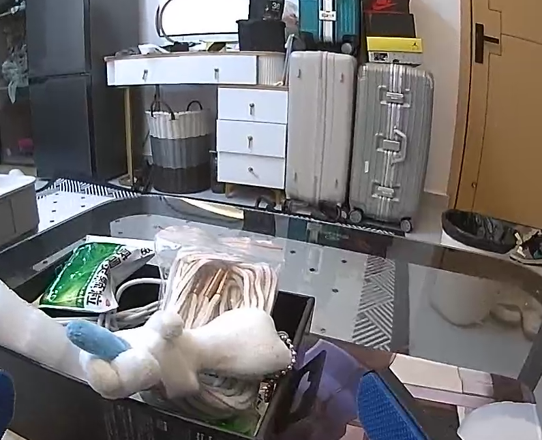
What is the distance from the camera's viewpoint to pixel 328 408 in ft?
0.828

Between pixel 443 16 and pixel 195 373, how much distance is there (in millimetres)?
2333

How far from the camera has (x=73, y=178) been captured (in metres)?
2.225

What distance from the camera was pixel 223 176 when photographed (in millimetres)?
2069

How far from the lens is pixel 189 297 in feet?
0.643

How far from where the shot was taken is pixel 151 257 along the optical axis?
10.20 inches

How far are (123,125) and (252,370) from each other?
2.364 m

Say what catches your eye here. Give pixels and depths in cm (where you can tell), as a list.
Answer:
- glass table (473,274)
- white foam roll (30,332): 16.0 cm
- bagged rope coil (221,277)
- green packet (95,277): 22.9 cm
- blue ear (97,339): 13.4 cm

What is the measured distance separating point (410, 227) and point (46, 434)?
184.8 centimetres

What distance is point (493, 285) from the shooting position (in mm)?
477

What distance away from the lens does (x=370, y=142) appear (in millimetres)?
1795

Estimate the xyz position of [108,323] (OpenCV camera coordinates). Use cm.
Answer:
(-9.1, 5.9, 21.9)

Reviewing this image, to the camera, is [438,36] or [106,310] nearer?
[106,310]

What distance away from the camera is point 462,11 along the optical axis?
188.2cm

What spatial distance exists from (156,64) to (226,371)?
203.5cm

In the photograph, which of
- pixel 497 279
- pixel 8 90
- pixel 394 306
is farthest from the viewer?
pixel 8 90

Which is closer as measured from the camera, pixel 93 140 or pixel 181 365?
pixel 181 365

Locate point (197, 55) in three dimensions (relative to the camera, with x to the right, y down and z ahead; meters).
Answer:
(-0.323, -0.792, 1.872)
